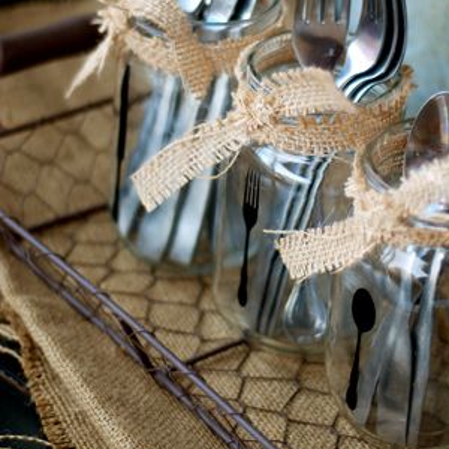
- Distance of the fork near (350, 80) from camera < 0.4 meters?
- no
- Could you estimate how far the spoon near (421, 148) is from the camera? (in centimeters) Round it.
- about 78 centimeters
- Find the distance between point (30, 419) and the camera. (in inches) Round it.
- about 33 inches
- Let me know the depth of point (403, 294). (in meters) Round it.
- about 0.79 meters
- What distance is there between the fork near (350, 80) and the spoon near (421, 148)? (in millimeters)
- about 52 millimeters
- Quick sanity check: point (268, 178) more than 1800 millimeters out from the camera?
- no
